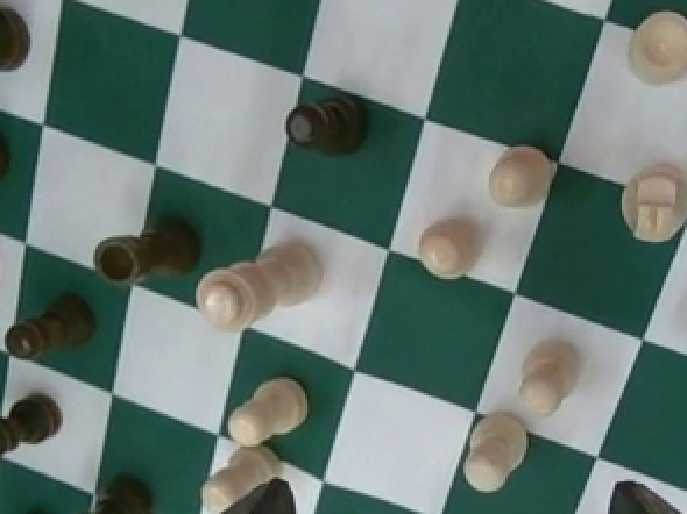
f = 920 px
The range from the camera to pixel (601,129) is 23.4 centimetres.
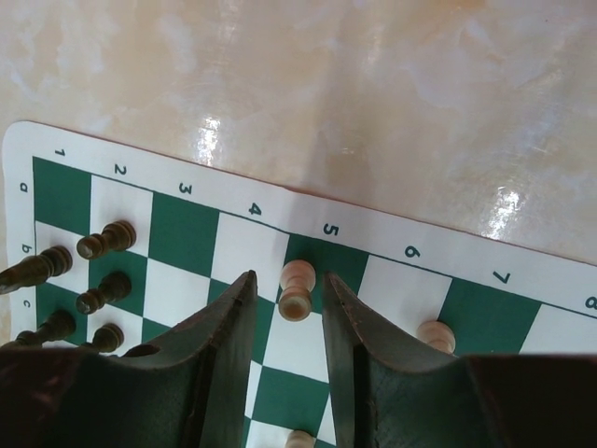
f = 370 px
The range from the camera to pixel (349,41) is 14.5 centimetres.
